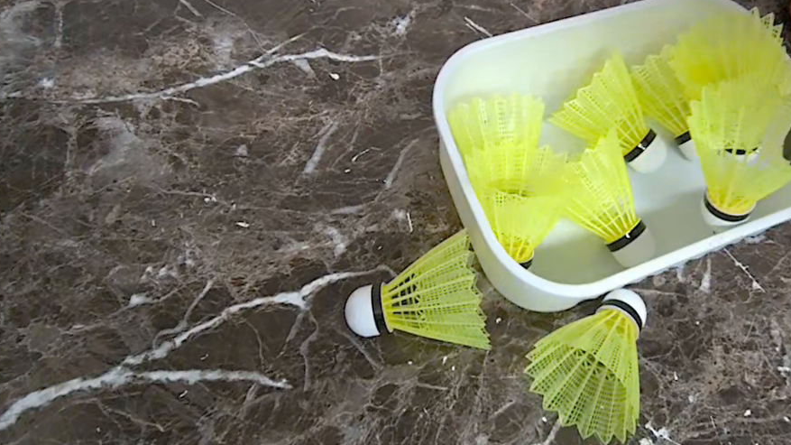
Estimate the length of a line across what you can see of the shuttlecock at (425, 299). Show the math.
Actual size: about 7.7 cm
Edges: (344, 316), (476, 289)
Apparent size = sqrt((476 - 344)^2 + (316 - 289)^2) = 135 px
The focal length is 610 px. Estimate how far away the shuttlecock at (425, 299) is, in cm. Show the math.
Depth = focal length * actual size / apparent size = 610 * 7.7 / 135 = 34.8 cm
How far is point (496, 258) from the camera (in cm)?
31.9
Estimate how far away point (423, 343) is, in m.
0.355
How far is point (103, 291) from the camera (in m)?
0.346
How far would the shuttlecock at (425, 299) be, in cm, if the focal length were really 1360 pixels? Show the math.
Depth = focal length * actual size / apparent size = 1360 * 7.7 / 135 = 77.6 cm
